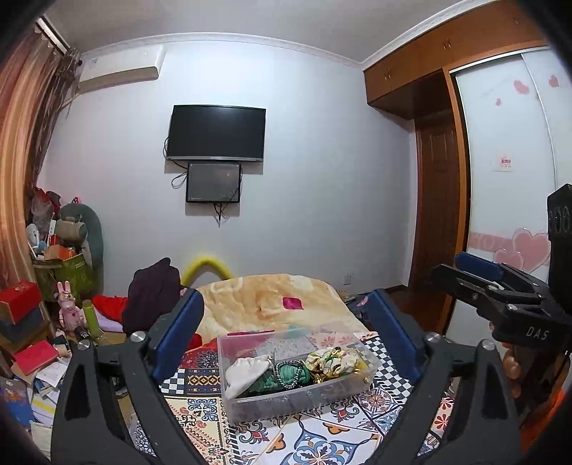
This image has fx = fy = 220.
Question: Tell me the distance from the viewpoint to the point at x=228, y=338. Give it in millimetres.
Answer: 366

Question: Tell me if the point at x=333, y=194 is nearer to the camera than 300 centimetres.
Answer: Yes

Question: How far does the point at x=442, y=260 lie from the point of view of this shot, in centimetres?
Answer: 181.1

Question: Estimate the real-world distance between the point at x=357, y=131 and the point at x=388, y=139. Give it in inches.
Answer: 16.6

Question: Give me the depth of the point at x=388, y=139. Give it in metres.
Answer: 2.017

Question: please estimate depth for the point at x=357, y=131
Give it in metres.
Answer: 1.880

